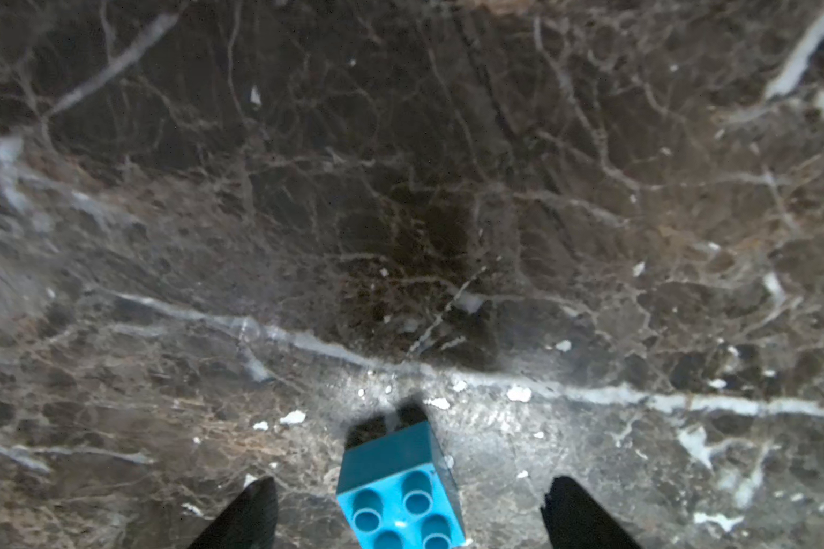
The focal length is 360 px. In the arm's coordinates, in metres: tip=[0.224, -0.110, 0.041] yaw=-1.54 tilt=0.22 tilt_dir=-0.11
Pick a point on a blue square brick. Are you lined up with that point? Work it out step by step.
Blue square brick: pixel (395, 487)
Where the gripper would land: (404, 455)
Offset right in the image ≈ -0.003 m
Offset up in the image ≈ -0.008 m
Image right, in the arm's axes = (cos(yaw), sin(yaw)) = (cos(-1.54), sin(-1.54)) = (0.031, -1.000)
Image up, in the arm's axes = (-sin(yaw), cos(yaw)) = (1.000, 0.031)
Move = offset right · image right + offset up · image up = -0.003 · (0.031, -1.000) + (-0.008) · (1.000, 0.031) = (-0.008, 0.003) m
Target = tip + move = (0.224, -0.110) + (-0.008, 0.003) = (0.216, -0.107) m
Distance to move = √((-0.008)² + 0.003²) = 0.009 m
Lined up (within 0.02 m)? 0.009 < 0.02, so yes
